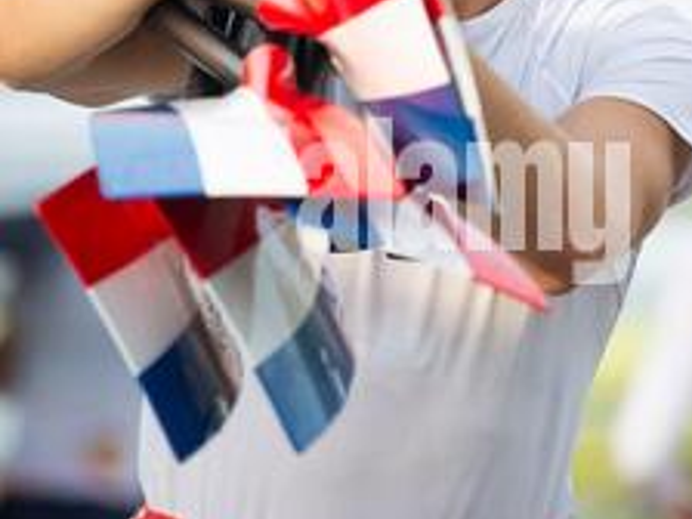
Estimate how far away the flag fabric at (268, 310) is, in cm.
559.4
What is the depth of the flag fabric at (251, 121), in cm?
541.0
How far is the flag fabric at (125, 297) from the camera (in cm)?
577.7
